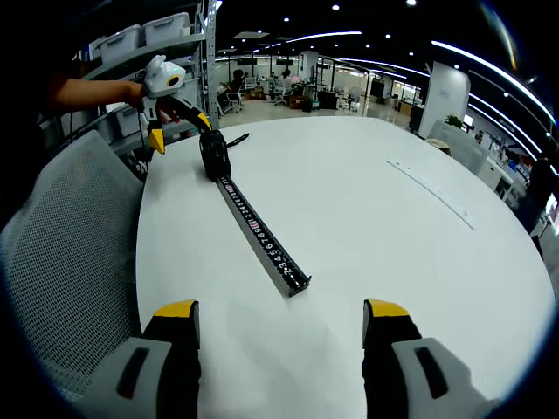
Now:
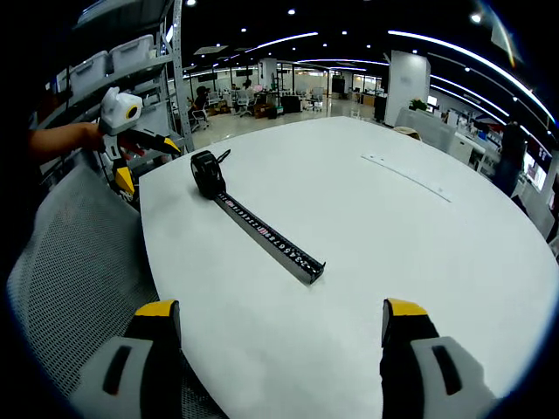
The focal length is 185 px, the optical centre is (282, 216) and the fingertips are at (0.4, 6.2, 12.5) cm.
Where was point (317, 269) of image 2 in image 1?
[301, 282]
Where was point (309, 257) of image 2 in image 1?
[295, 266]
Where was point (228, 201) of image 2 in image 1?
[228, 186]
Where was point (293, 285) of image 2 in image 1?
[272, 293]
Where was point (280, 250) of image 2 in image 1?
[266, 250]
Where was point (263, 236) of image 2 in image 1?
[252, 230]
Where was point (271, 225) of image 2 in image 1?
[263, 220]
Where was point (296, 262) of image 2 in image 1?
[279, 268]
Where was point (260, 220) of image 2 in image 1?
[255, 212]
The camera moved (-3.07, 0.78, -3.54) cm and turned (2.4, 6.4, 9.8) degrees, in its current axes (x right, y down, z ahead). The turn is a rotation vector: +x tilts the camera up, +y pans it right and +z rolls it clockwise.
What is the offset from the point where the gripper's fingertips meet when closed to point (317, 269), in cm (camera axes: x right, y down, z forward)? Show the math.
Match in image 1: (301, 282)
Lens distortion: small
Without the rotation = (301, 282) rotated by (-2.4, -6.4, -9.8) degrees = (292, 288)
Disparity in x = 292 - 317 = -25 px
Pixels from centre = 292 - 282 = 10 px
Depth = (focal length * move right - pixels from centre * move ahead) / disparity = (185 * (-3.07) - 10 * (-3.54)) / (-25) = (-567.95 - (-35.4)) / (-25) = -532.55 / (-25) = 21.3 cm
Right of the camera: about 4.2 cm
Down from the camera: about 6.4 cm
Offset = (right, down, depth) - fingertips = (4.2, 6.4, 21.3) - (0.4, 6.2, 12.5) = (3.8, 0.2, 8.8) cm
If I closed now, would that point be between the fingertips? no
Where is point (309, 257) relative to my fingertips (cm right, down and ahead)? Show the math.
Match in image 1: (295, 266)
Lens distortion: small
Without the rotation = (295, 266) rotated by (-2.4, -6.4, -9.8) degrees = (283, 273)
Disparity in x = 283 - 309 = -26 px
Pixels from centre = 283 - 282 = 1 px
Depth = (focal length * move right - pixels from centre * move ahead) / disparity = (185 * (-3.07) - 1 * (-3.54)) / (-26) = (-567.95 - (-3.54)) / (-26) = -564.41 / (-26) = 21.7 cm
Right of the camera: about 3.2 cm
Down from the camera: about 5.0 cm
Offset = (right, down, depth) - fingertips = (3.2, 5.0, 21.7) - (0.4, 6.2, 12.5) = (2.8, -1.2, 9.2) cm
If I closed now, would that point be between the fingertips? no
